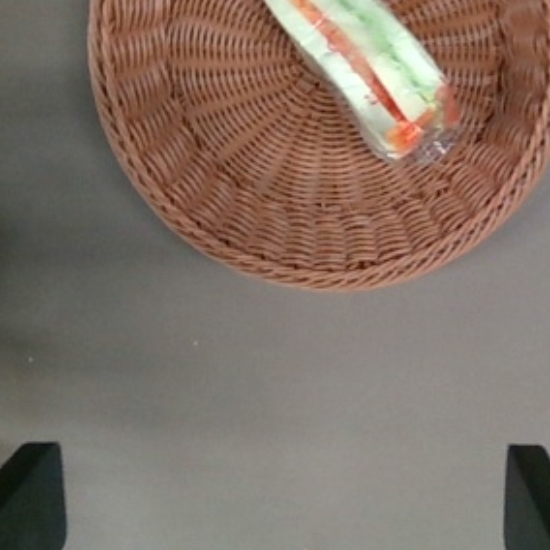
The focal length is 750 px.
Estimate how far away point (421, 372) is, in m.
0.580
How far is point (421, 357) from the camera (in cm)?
57.6
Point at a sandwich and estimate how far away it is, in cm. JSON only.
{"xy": [357, 49], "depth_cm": 40.6}
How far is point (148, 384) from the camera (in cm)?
59.7
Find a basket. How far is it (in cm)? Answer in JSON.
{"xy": [169, 109], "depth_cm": 50.6}
